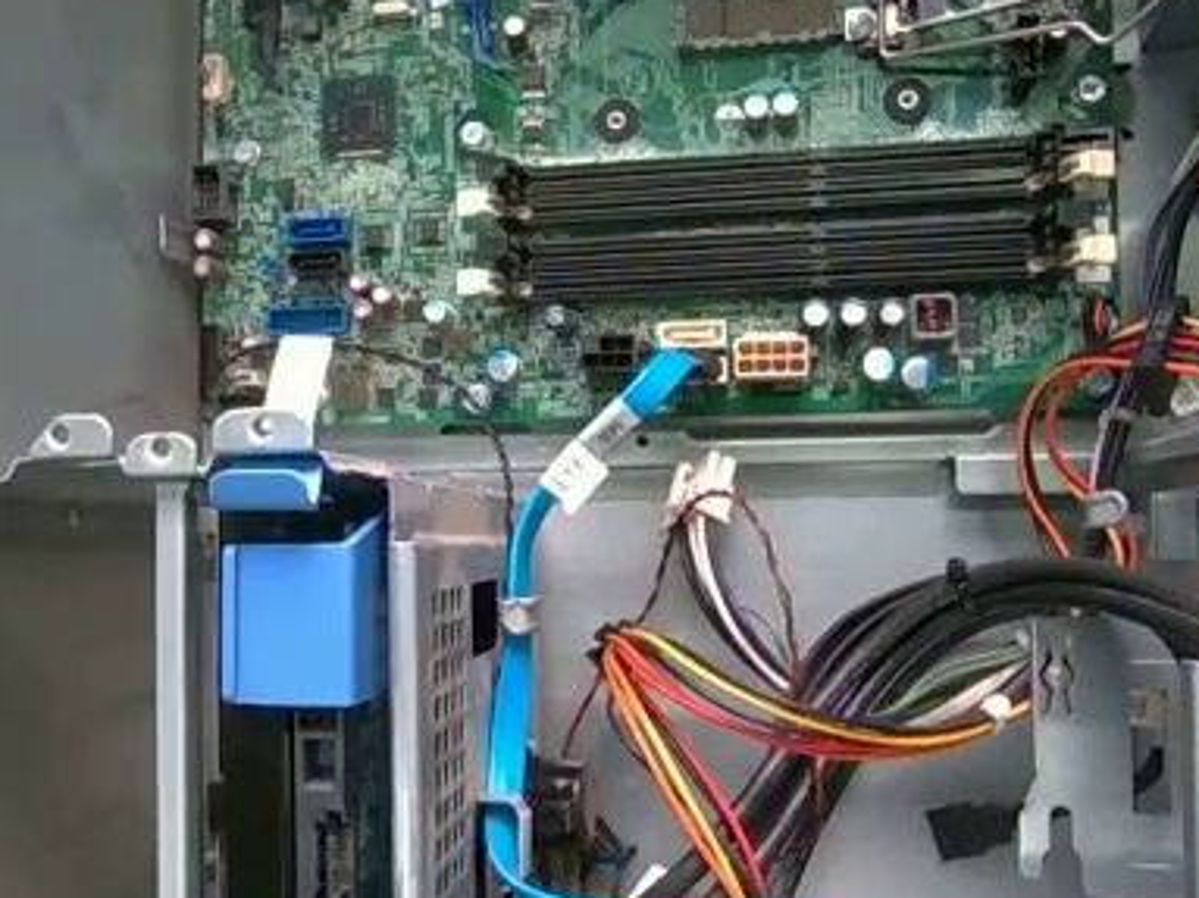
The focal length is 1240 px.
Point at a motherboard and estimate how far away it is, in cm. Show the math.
Location: (561, 101)
Edges: (205, 82), (1112, 82)
Size in pixels = 1112 - 205 = 907 px
Real size ≈ 24.4 cm
Distance from the camera = focal length · real size / size in pixels = 1240 · 24.4 / 907 = 33.4 cm
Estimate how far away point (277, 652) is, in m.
0.202
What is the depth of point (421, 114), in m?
0.348
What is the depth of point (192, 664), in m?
0.211
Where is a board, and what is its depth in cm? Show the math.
Location: (345, 123)
Edges: (205, 82), (1097, 82)
Size in pixels = 1097 - 205 = 892 px
Real size ≈ 24.0 cm
Distance from the camera = focal length · real size / size in pixels = 1240 · 24.0 / 892 = 33.4 cm
